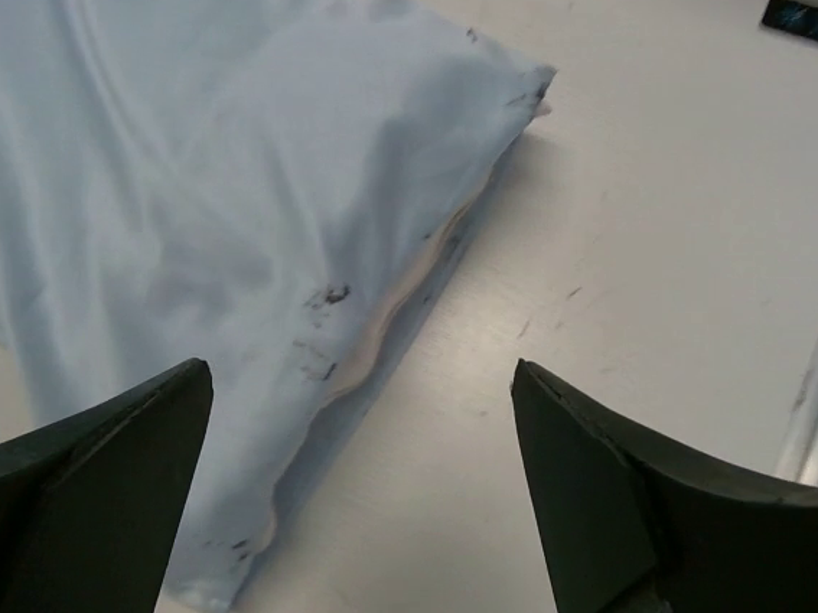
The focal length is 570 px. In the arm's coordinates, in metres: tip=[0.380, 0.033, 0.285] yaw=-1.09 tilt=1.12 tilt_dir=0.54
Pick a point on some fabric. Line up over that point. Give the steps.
Fabric: pixel (201, 156)
Spot straight below the gripper: (423, 416)
Offset right in the picture ~ -0.101 m
Offset up in the picture ~ 0.122 m
Picture right, in the arm's axes = (cos(yaw), sin(yaw)) = (cos(-1.09), sin(-1.09)) = (0.462, -0.887)
Picture up, in the arm's axes = (-sin(yaw), cos(yaw)) = (0.887, 0.462)
Move = offset right * picture right + offset up * picture up = -0.101 * (0.462, -0.887) + 0.122 * (0.887, 0.462) = (0.062, 0.146) m
Target = tip + move = (0.380, 0.033) + (0.062, 0.146) = (0.442, 0.179) m
Distance to move = sqrt(0.062**2 + 0.146**2) = 0.159 m
Lined up already (within 0.02 m)? 0.159 >= 0.02, so no
